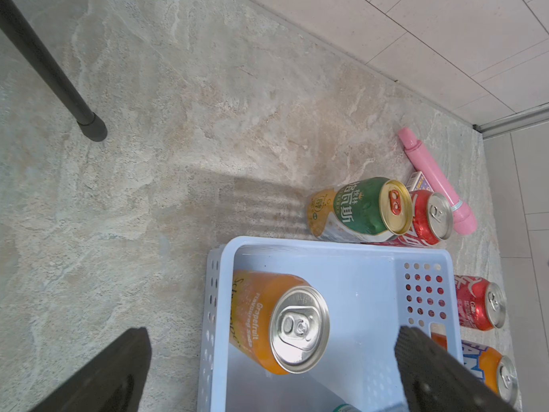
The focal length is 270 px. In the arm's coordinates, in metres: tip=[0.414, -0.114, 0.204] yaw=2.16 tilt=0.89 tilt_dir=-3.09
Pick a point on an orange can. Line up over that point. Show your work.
Orange can: at (278, 314)
Spot straight below the gripper: (165, 289)
Gap right in the picture ≈ 0.052 m
Gap up in the picture ≈ -0.009 m
Picture right, in the arm's axes = (cos(yaw), sin(yaw)) = (cos(2.16), sin(2.16)) = (-0.556, 0.831)
Picture up, in the arm's axes = (-sin(yaw), cos(yaw)) = (-0.831, -0.556)
Move = gap right * picture right + gap up * picture up = 0.052 * (-0.556, 0.831) + (-0.009) * (-0.831, -0.556) = (-0.021, 0.048) m
Goal = tip + move = (0.414, -0.114) + (-0.021, 0.048) = (0.393, -0.066) m
Length of the move = sqrt((-0.021)^2 + 0.048^2) = 0.052 m
Lined up before the move (within 0.02 m)? 0.052 >= 0.02, so no
